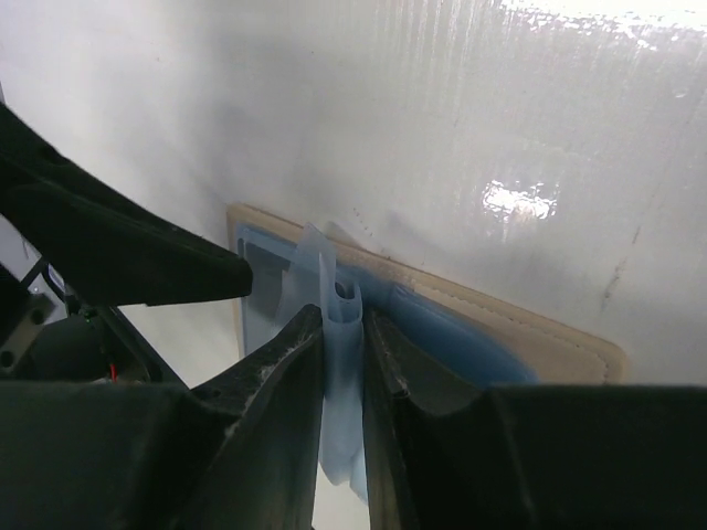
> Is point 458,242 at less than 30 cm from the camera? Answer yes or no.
yes
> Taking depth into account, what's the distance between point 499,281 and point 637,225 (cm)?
~3.6 cm
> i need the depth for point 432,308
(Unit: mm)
~133 mm
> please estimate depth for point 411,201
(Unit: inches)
~5.2 in
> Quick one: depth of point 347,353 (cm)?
~13.9 cm
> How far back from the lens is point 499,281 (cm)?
~11.8 cm
